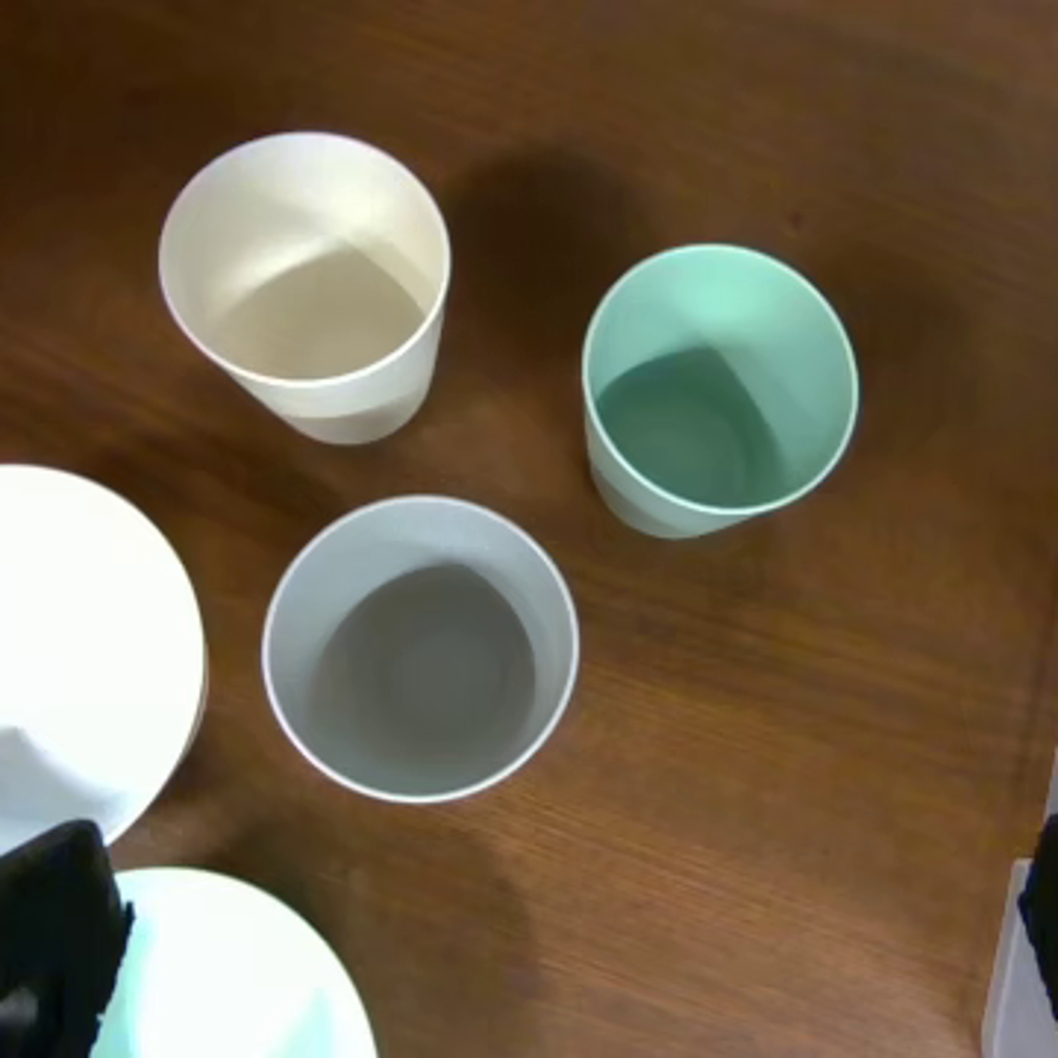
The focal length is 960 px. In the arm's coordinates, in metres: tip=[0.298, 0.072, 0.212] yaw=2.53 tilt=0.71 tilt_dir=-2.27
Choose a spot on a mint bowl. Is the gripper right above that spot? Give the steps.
Mint bowl: pixel (245, 971)
Going straight down, the gripper lands at: (533, 803)
Gap right in the picture ≈ -0.088 m
Gap up in the picture ≈ -0.051 m
Picture right, in the arm's axes = (cos(yaw), sin(yaw)) = (cos(2.53), sin(2.53)) = (-0.819, 0.574)
Picture up, in the arm's axes = (-sin(yaw), cos(yaw)) = (-0.574, -0.819)
Move = gap right × picture right + gap up × picture up = -0.088 × (-0.819, 0.574) + (-0.051) × (-0.574, -0.819) = (0.101, -0.009) m
New position = tip + move = (0.298, 0.072) + (0.101, -0.009) = (0.399, 0.063) m
Distance to move = √(0.101² + (-0.009)²) = 0.101 m
Lined up (within 0.02 m)? 0.101 ≥ 0.02, so no
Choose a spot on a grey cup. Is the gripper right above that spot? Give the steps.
Grey cup: pixel (421, 648)
Going straight down, the gripper lands at: (533, 803)
Gap right in the picture ≈ -0.038 m
Gap up in the picture ≈ 0.050 m
Picture right, in the arm's axes = (cos(yaw), sin(yaw)) = (cos(2.53), sin(2.53)) = (-0.819, 0.574)
Picture up, in the arm's axes = (-sin(yaw), cos(yaw)) = (-0.574, -0.819)
Move = gap right × picture right + gap up × picture up = -0.038 × (-0.819, 0.574) + 0.050 × (-0.574, -0.819) = (0.002, -0.063) m
New position = tip + move = (0.298, 0.072) + (0.002, -0.063) = (0.300, 0.009) m
Distance to move = √(0.002² + (-0.063)²) = 0.063 m
Lined up (within 0.02 m)? 0.063 ≥ 0.02, so no
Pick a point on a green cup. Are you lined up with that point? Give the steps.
Green cup: pixel (721, 389)
Going straight down, the gripper lands at: (533, 803)
Gap right in the picture ≈ 0.064 m
Gap up in the picture ≈ 0.141 m
Picture right, in the arm's axes = (cos(yaw), sin(yaw)) = (cos(2.53), sin(2.53)) = (-0.819, 0.574)
Picture up, in the arm's axes = (-sin(yaw), cos(yaw)) = (-0.574, -0.819)
Move = gap right × picture right + gap up × picture up = 0.064 × (-0.819, 0.574) + 0.141 × (-0.574, -0.819) = (-0.133, -0.079) m
New position = tip + move = (0.298, 0.072) + (-0.133, -0.079) = (0.165, -0.007) m
Distance to move = √((-0.133)² + (-0.079)²) = 0.155 m
Lined up (within 0.02 m)? 0.155 ≥ 0.02, so no
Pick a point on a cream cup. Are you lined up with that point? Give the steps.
Cream cup: pixel (310, 280)
Going straight down, the gripper lands at: (533, 803)
Gap right in the picture ≈ -0.078 m
Gap up in the picture ≈ 0.169 m
Picture right, in the arm's axes = (cos(yaw), sin(yaw)) = (cos(2.53), sin(2.53)) = (-0.819, 0.574)
Picture up, in the arm's axes = (-sin(yaw), cos(yaw)) = (-0.574, -0.819)
Move = gap right × picture right + gap up × picture up = -0.078 × (-0.819, 0.574) + 0.169 × (-0.574, -0.819) = (-0.033, -0.183) m
New position = tip + move = (0.298, 0.072) + (-0.033, -0.183) = (0.265, -0.111) m
Distance to move = √((-0.033)² + (-0.183)²) = 0.186 m
Lined up (within 0.02 m)? 0.186 ≥ 0.02, so no
